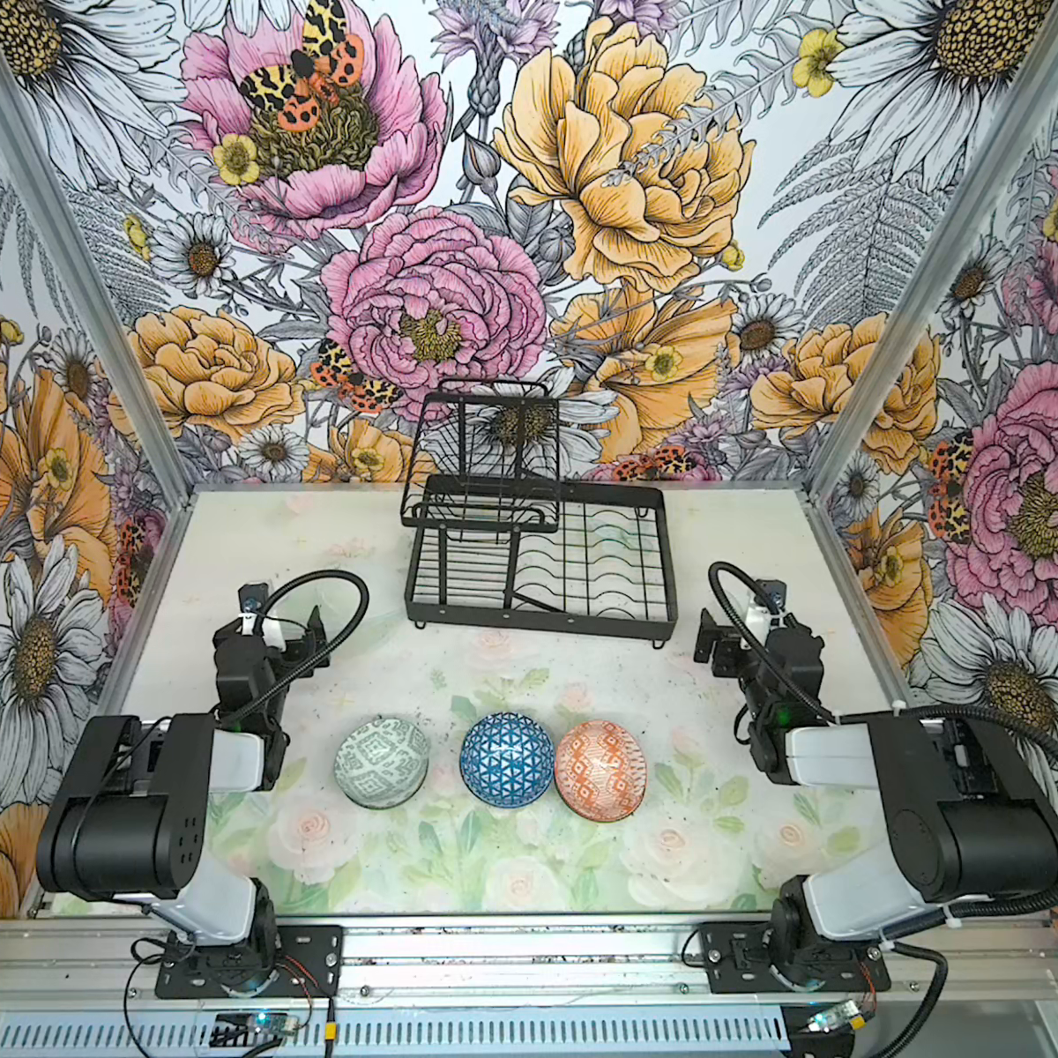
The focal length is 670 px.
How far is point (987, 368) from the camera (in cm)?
88.2
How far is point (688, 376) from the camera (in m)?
1.105
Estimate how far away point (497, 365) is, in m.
1.087
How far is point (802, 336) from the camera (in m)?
1.051
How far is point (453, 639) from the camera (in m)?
1.037
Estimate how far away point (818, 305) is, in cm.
100.8
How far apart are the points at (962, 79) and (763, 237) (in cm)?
25.3
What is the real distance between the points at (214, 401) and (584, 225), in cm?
65.9
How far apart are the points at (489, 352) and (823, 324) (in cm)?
51.6
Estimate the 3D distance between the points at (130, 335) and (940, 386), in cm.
120.7
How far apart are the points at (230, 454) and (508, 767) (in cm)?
76.0
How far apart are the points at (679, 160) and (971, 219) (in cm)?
39.3
